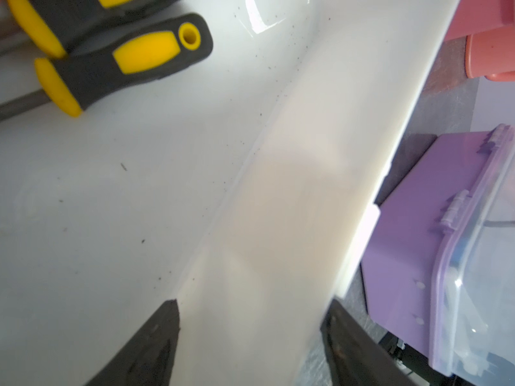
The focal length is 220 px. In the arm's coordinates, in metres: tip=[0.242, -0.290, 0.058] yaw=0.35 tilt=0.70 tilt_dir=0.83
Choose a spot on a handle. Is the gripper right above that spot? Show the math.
Handle: pixel (165, 47)
Going straight down, the gripper lands at: (245, 312)
Error right in the picture: about -0.020 m
Error up in the picture: about 0.104 m
Picture right, in the arm's axes = (cos(yaw), sin(yaw)) = (cos(0.35), sin(0.35)) = (0.939, 0.343)
Picture up, in the arm's axes = (-sin(yaw), cos(yaw)) = (-0.343, 0.939)
Move = error right * picture right + error up * picture up = -0.020 * (0.939, 0.343) + 0.104 * (-0.343, 0.939) = (-0.054, 0.091) m
Goal = tip + move = (0.242, -0.290) + (-0.054, 0.091) = (0.188, -0.199) m
Distance to move = sqrt((-0.054)^2 + 0.091^2) = 0.106 m
Lined up (within 0.02 m)? 0.106 >= 0.02, so no
